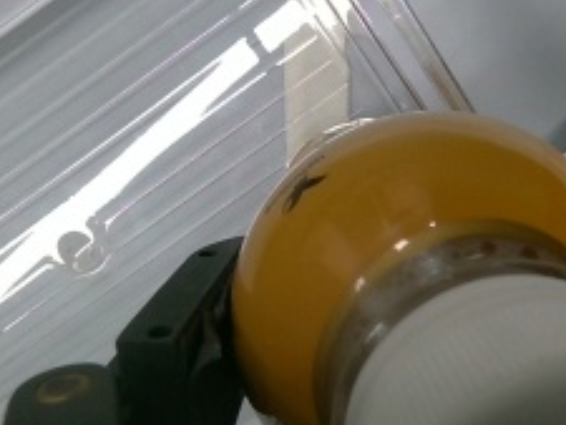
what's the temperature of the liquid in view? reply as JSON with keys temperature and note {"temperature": null, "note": "can't tell from a photo"}
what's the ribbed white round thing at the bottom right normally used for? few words closing a bottle
Please report the distance between the lens and the small orange bottle at pixel x=428, y=250. 67 mm.
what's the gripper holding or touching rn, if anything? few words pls a bottle of orange-brown liquid
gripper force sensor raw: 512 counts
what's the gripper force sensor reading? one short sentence The gripper force sensor reads 512 counts.
